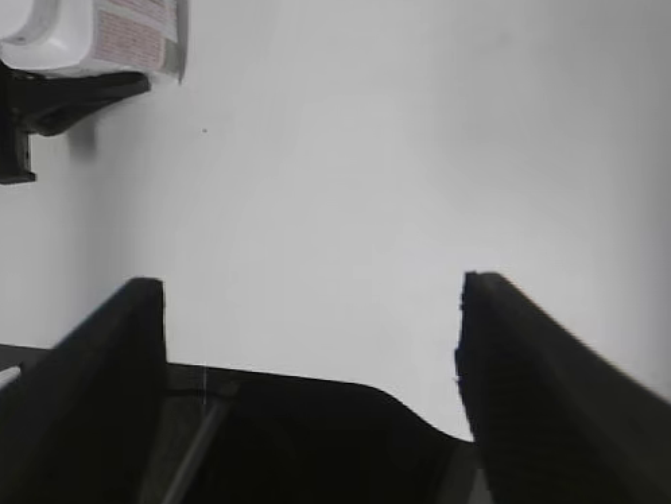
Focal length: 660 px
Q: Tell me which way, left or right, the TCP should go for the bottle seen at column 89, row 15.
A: Left
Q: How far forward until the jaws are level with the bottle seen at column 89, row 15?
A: 23.0 centimetres
